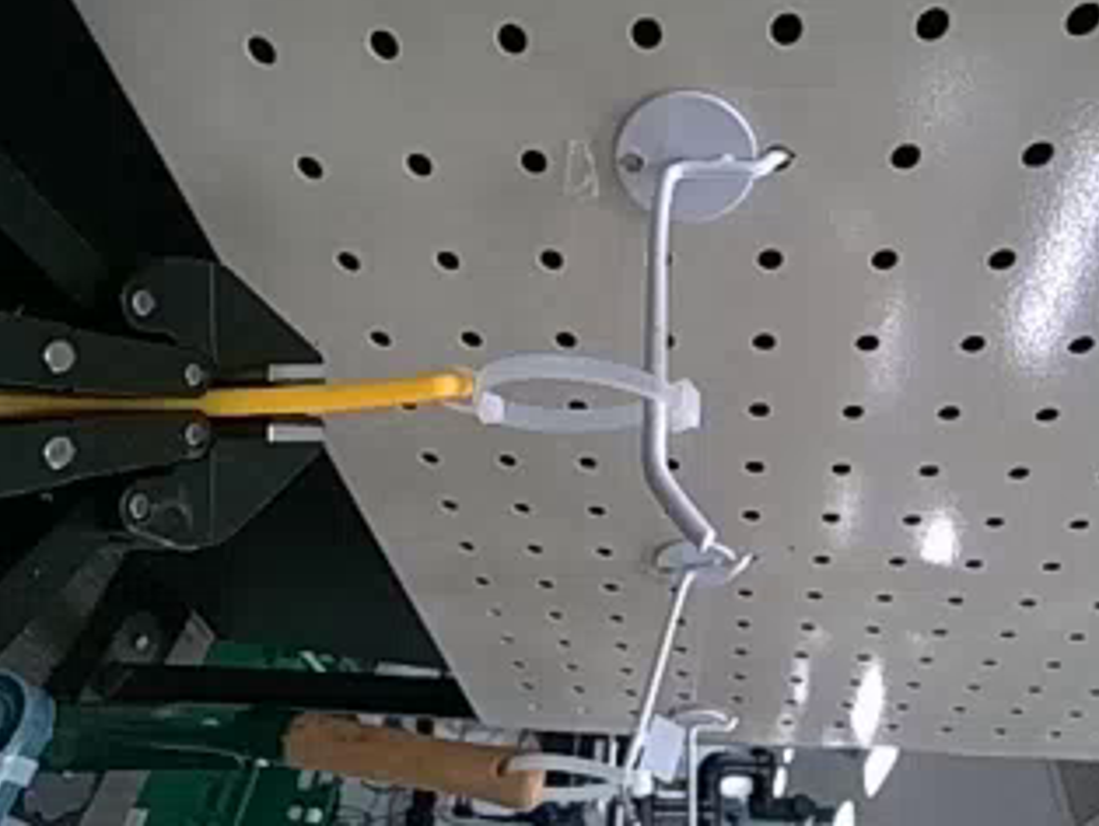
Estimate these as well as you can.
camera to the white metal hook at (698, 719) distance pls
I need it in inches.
16.6 in
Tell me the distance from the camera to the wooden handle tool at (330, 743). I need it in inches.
10.2 in
